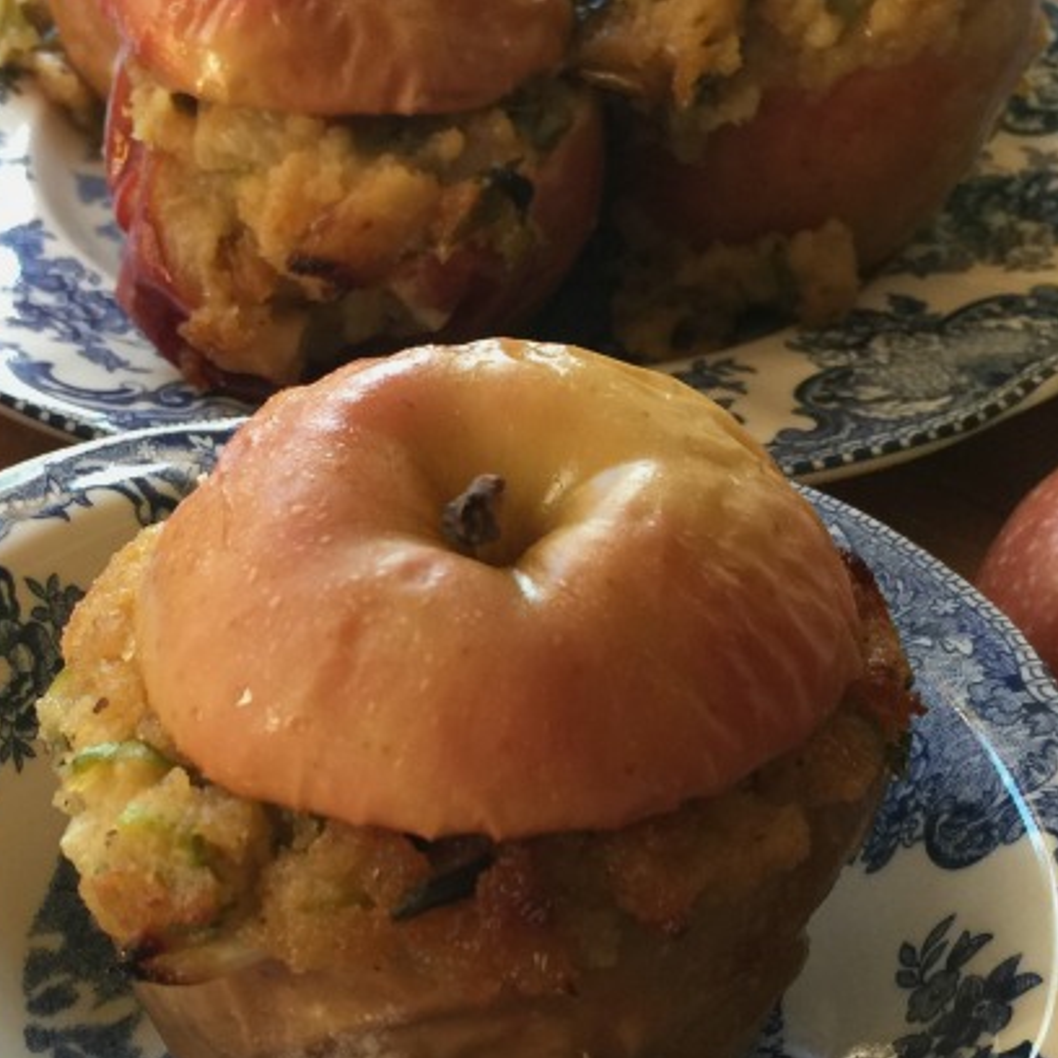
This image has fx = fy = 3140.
**Question:** Tell me how far into the scene the baked apple lid at <496, 600> sits, measured from the camera.
**Answer:** It's 331 mm away.

**Question:** how long is the baked apple lid at <496, 600>
**Answer:** Maybe 77 mm.

**Question:** How distant is the stuffed baked apple at <475, 761> from the baked apple lid at <496, 600>?
**Answer:** Roughly 17 mm in a straight line.

